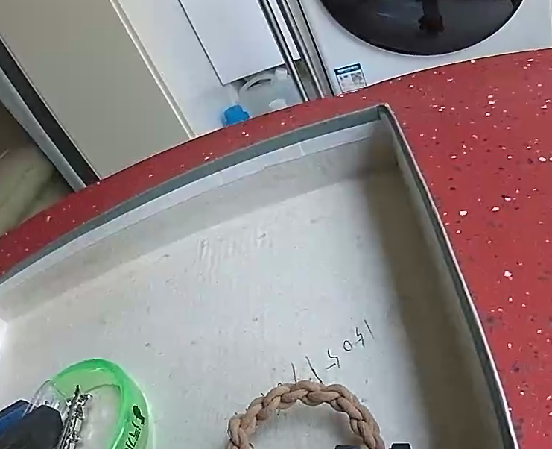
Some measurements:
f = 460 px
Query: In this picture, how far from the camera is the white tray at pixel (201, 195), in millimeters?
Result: 233
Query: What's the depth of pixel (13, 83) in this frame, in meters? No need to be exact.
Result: 0.87
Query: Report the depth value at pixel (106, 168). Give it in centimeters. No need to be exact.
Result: 103
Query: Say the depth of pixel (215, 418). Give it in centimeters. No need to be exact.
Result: 16
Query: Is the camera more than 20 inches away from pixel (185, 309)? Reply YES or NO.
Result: NO
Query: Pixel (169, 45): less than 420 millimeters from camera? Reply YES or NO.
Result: NO
